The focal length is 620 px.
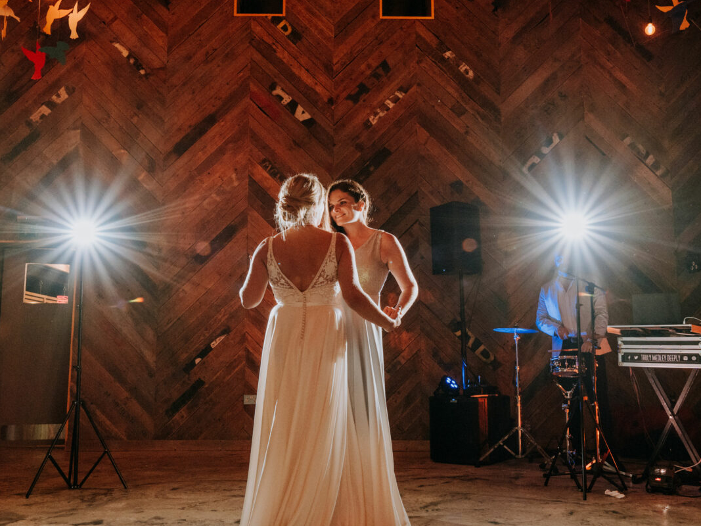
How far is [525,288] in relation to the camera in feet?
20.9

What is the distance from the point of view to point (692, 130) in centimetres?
646

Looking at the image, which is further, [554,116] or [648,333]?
[554,116]

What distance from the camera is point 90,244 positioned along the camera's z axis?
651 cm

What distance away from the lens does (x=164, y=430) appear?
6249 mm

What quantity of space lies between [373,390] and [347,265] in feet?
2.10

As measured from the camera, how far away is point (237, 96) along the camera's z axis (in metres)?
6.66

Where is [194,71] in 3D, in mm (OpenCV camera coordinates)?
(-1672, -2048, 6693)

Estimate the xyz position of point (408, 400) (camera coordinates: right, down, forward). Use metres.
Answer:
(0.58, 1.38, 6.23)

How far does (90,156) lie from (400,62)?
11.3ft

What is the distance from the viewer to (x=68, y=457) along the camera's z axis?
5.91 metres

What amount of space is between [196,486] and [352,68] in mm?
4450

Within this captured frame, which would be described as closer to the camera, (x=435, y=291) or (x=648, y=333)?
(x=648, y=333)

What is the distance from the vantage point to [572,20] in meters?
6.70

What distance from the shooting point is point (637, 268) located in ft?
20.9

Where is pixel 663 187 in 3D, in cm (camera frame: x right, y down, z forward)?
(322, -77, 643)

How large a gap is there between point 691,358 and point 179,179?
4.97 m

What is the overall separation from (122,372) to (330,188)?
12.8 ft

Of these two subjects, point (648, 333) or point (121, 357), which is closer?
point (648, 333)

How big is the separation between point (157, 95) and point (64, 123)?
1035mm

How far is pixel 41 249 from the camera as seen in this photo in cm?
665
